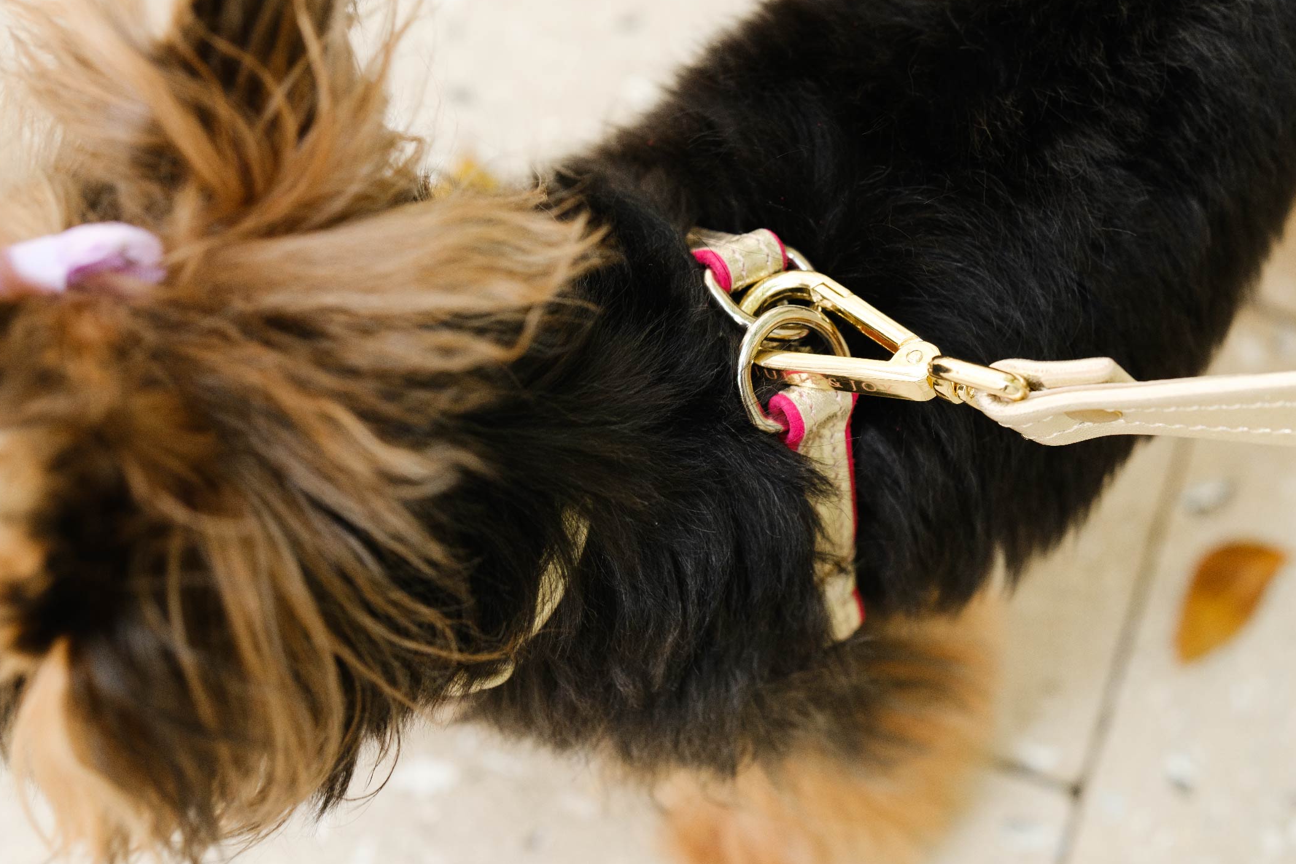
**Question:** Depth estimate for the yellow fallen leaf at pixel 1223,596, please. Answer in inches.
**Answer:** About 19.5 in.

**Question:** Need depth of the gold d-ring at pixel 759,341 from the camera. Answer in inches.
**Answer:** About 12.2 in.

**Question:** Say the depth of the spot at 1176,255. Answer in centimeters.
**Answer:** Close to 35.8 cm.

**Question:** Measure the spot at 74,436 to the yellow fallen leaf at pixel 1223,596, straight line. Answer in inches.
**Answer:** It comes to 14.1 in.

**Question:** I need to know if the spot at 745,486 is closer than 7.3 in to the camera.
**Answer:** No.

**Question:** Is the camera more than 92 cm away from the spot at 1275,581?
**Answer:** No.

